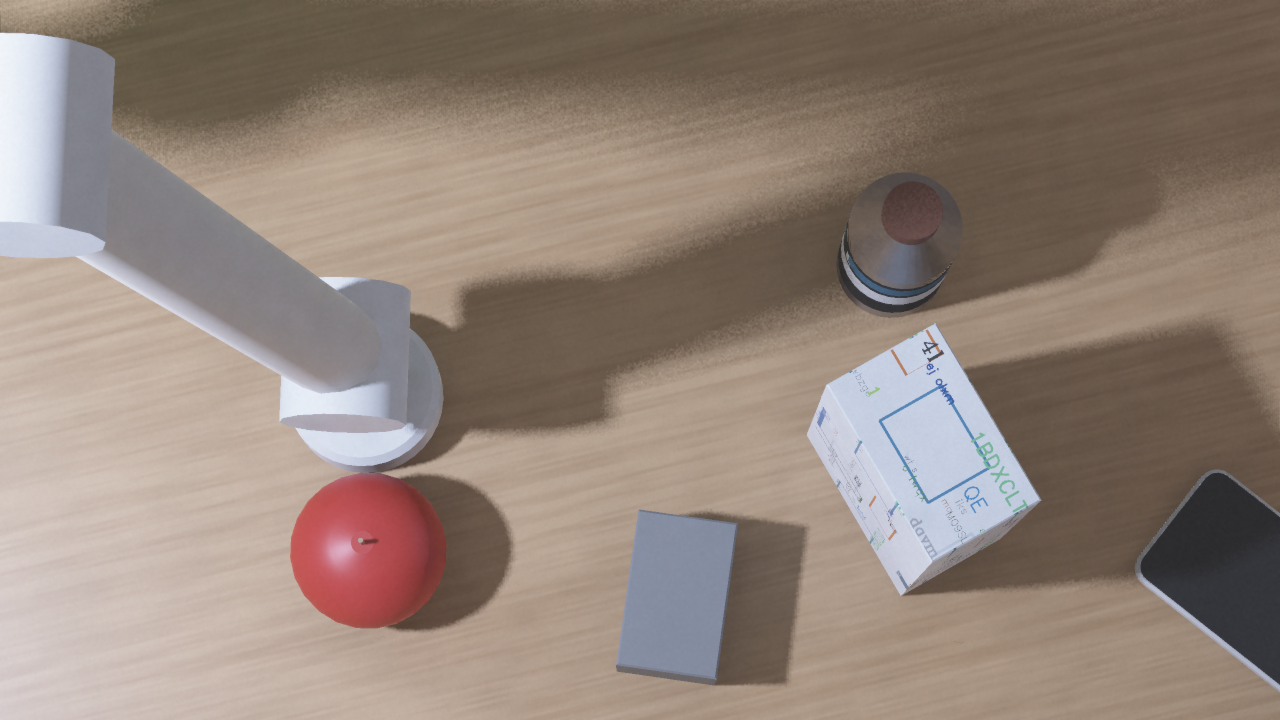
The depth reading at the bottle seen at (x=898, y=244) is 1.5 m.
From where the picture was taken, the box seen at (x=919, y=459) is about 1.5 m away.
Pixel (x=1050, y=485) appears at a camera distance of 1.6 m.
